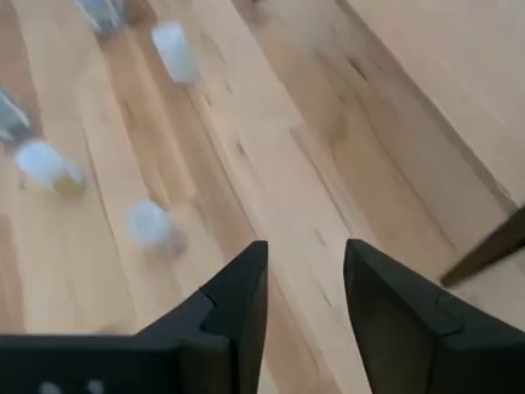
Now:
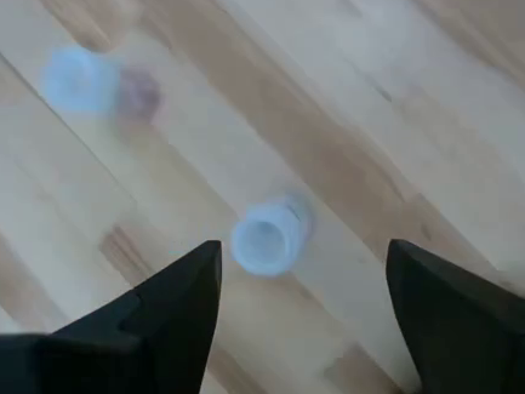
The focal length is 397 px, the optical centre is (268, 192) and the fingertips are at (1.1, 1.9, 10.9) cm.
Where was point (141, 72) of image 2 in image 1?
[182, 231]
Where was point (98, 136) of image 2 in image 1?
[134, 260]
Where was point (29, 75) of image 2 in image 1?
[109, 207]
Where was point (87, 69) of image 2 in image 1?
[157, 219]
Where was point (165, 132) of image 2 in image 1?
[176, 273]
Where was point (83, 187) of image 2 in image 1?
[104, 288]
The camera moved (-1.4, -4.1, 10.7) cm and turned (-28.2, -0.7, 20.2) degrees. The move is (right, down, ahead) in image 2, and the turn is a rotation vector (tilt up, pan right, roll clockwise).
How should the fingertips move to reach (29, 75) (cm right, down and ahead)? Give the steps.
Match in image 1: (109, 207)
Lens distortion: small
Without the rotation = (109, 207) rotated by (28.2, 0.7, -20.2) degrees = (83, 64)
Shift in x = 83 − 29 = 54 px
Pixels from centre = 83 − 268 = -185 px
Depth = (focal length × move right − pixels from centre × move ahead) ÷ shift = (397 × (-1.4) − (-185) × 10.7) ÷ 54 = (-555.8 − (-1979.5)) ÷ 54 = 1423.7 ÷ 54 = 26.4 cm
Right of the camera ≈ -16.1 cm
Down from the camera ≈ -7.8 cm
From the fingertips = (right, down, depth) − fingertips = (-16.1, -7.8, 26.4) − (1.1, 1.9, 10.9) = (-17.2, -9.7, 15.5) cm
Between the fingers? no
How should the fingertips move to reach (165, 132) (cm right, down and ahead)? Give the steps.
Match in image 1: (176, 273)
Lens distortion: small
Without the rotation = (176, 273) rotated by (28.2, 0.7, -20.2) degrees = (180, 104)
Shift in y = 104 − 132 = -28 px
Pixels from centre = 104 − 192 = -88 px
Depth = (focal length × move down − pixels from centre × move ahead) ÷ shift = (397 × (-4.1) − (-88) × 10.7) ÷ (-28) = (-1627.7 − (-941.6)) ÷ (-28) = -686.1 ÷ (-28) = 24.5 cm
Right of the camera = (x − centre x) × depth ÷ focal length = (165 − 268) × 24.5 ÷ 397 = -6.4 cm
Down from the camera = (y − centre y) × depth ÷ focal length = (132 − 192) × 24.5 ÷ 397 = -3.7 cm
From the fingertips = (right, down, depth) − fingertips = (-6.4, -3.7, 24.5) − (1.1, 1.9, 10.9) = (-7.5, -5.6, 13.6) cm
Between the fingers? no
